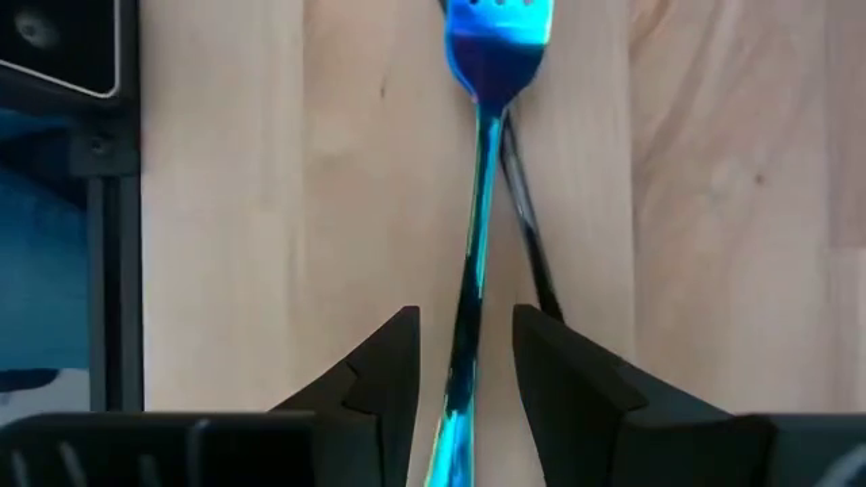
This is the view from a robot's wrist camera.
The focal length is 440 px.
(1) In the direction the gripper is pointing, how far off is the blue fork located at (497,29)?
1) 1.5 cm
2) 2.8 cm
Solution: 1
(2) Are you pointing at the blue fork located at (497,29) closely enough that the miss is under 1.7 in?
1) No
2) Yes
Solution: 1
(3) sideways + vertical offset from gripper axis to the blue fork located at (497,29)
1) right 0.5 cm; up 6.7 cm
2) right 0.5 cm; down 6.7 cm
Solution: 1
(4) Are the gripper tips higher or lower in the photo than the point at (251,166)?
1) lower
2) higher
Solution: 1
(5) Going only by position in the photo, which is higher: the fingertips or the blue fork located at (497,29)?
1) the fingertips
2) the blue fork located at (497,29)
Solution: 2
